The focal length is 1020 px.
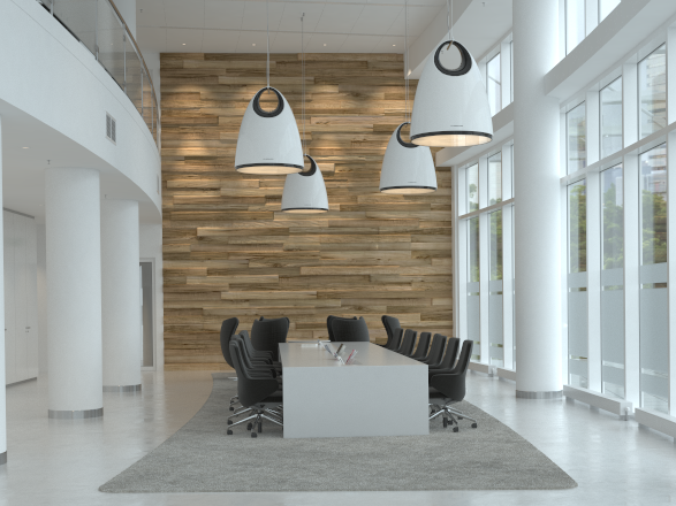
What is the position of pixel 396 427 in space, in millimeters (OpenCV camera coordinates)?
(606, 1801, 10437)

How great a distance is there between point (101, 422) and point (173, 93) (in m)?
11.1

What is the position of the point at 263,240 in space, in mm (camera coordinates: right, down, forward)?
(-1581, -247, 21753)

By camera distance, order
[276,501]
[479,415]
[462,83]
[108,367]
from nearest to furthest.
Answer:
[276,501]
[462,83]
[479,415]
[108,367]

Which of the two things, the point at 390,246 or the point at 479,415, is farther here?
the point at 390,246

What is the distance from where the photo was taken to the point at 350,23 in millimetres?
19681

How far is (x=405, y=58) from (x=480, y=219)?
4110mm

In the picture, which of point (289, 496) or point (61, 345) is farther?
point (61, 345)

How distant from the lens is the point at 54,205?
12.7m

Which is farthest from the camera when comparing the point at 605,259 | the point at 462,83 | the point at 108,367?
the point at 108,367

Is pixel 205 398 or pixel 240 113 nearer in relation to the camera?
pixel 205 398

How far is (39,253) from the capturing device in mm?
21635

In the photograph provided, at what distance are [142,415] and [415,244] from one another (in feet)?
33.3

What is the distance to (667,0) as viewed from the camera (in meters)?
9.96

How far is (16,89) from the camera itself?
894 cm

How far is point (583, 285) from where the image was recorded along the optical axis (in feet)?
47.4

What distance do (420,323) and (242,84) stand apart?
20.7 feet

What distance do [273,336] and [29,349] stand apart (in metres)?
4.92

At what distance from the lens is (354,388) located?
34.2ft

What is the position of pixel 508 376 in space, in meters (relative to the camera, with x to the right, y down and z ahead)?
(2.91, 2.11, 17.25)

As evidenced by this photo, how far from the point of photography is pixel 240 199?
71.4ft

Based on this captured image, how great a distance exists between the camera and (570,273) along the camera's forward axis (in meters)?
15.1

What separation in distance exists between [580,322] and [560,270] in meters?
0.81
